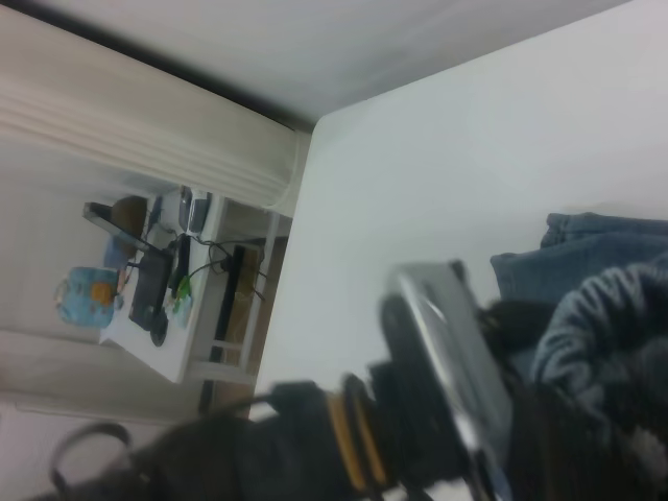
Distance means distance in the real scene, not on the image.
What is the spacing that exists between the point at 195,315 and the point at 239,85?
87.2cm

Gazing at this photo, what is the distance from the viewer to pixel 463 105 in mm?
665

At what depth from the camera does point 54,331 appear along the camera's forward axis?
3099mm

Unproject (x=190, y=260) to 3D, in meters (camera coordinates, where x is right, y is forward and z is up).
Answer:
(-0.410, 1.890, -0.013)

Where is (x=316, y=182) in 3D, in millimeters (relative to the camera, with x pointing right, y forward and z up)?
(-17, 946, 110)

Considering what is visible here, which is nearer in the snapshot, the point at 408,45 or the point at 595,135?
the point at 595,135

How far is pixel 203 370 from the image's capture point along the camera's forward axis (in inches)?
70.35

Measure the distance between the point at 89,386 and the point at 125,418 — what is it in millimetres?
257

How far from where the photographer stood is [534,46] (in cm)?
58.9

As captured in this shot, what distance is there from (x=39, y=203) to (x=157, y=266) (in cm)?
119.4

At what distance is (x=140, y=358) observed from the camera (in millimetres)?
2133

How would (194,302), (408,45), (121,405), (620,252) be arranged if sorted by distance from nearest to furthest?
(620,252) < (408,45) < (194,302) < (121,405)

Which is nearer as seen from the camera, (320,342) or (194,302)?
(320,342)

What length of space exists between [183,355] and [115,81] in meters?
0.987

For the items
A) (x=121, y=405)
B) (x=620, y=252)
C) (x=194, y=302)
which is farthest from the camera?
(x=121, y=405)

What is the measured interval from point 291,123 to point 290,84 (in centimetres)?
18.0

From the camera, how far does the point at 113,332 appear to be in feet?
8.800

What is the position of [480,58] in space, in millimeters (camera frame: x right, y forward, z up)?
(157, 658, 203)

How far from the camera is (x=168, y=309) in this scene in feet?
6.384

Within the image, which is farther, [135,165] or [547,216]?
[135,165]

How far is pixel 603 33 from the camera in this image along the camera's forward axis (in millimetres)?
519

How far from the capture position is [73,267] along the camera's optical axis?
10.209 feet

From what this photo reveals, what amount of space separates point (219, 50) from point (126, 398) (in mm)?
2706
